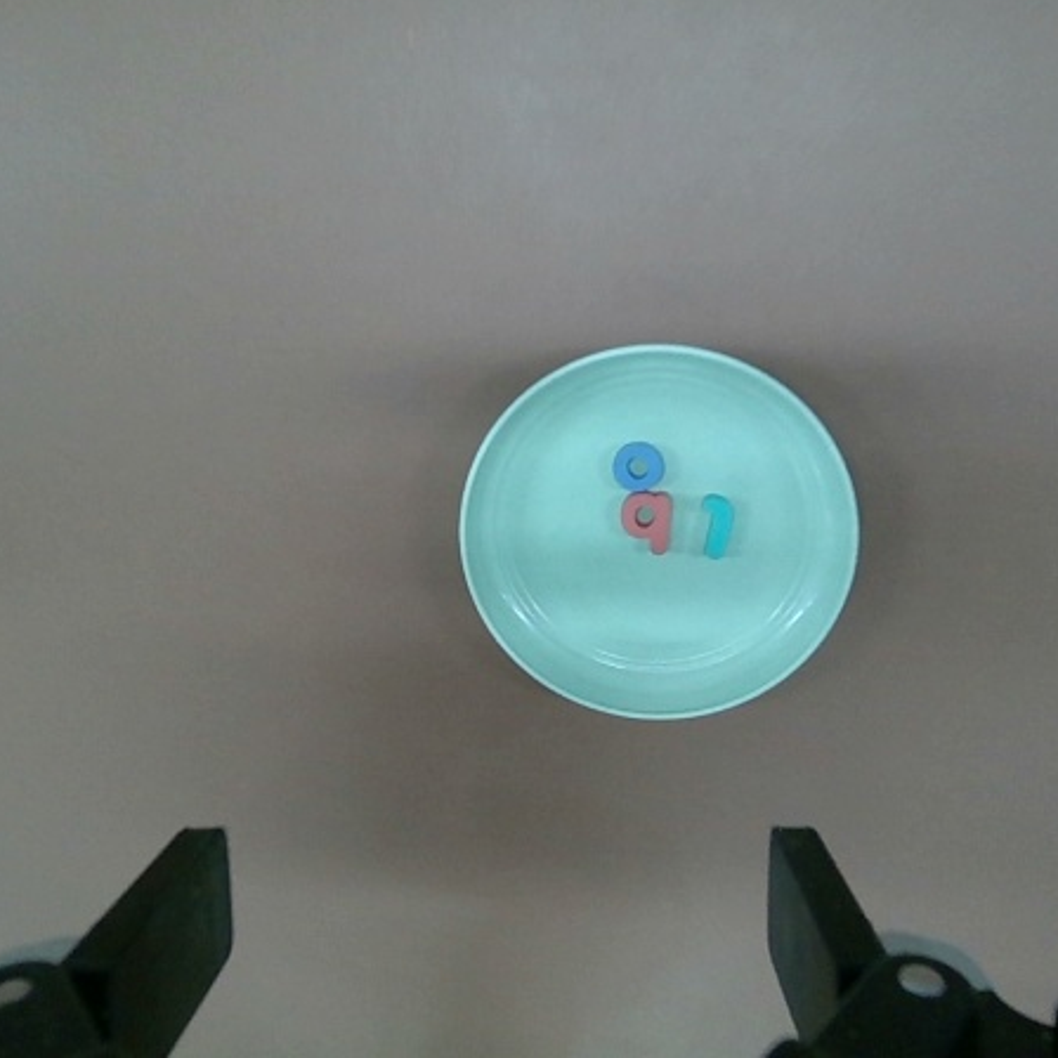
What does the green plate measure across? Roughly 0.194 m.
